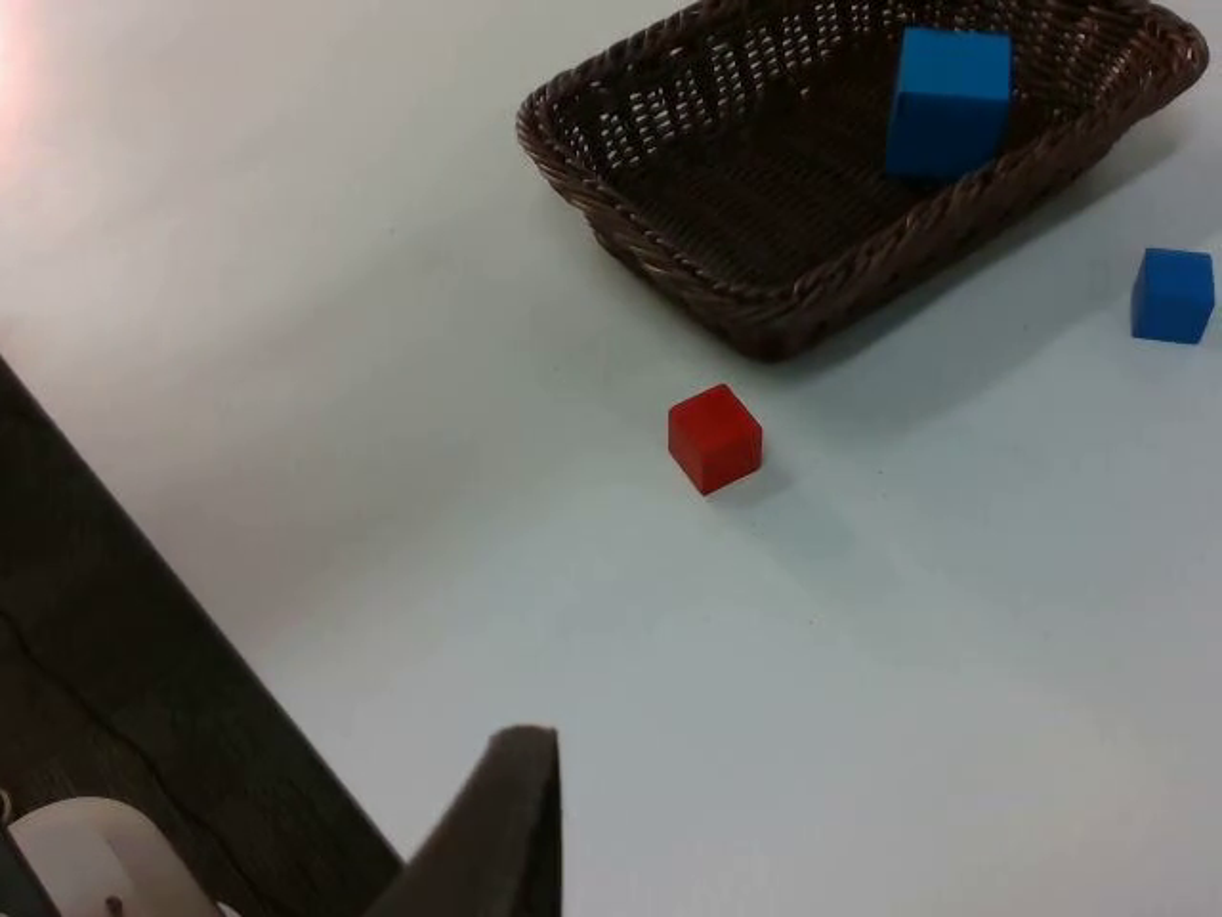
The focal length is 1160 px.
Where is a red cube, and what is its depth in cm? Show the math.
Pixel: (715, 438)
Opposite edges: (693, 395), (735, 481)
Size in the image = √((735 − 693)² + (481 − 395)²) = 96 px
Physical size ≈ 4.0 cm
Depth = focal length × physical size / size in the image = 1160 × 4.0 / 96 = 48.3 cm
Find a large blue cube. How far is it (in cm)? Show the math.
Pixel: (948, 104)
Opposite edges: (893, 98), (1007, 113)
Size in the image = √((1007 − 893)² + (113 − 98)²) = 115 px
Physical size ≈ 5.1 cm
Depth = focal length × physical size / size in the image = 1160 × 5.1 / 115 = 51.4 cm
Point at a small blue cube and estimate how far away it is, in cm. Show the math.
Pixel: (1169, 295)
Opposite edges: (1168, 341), (1179, 250)
Size in the image = √((1179 − 1168)² + (341 − 250)²) = 92 px
Physical size ≈ 4.0 cm
Depth = focal length × physical size / size in the image = 1160 × 4.0 / 92 = 50.4 cm
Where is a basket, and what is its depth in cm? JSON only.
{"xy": [632, 220], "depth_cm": 50.9}
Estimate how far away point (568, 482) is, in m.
0.496
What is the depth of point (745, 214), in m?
0.579
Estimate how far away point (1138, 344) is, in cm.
52.3
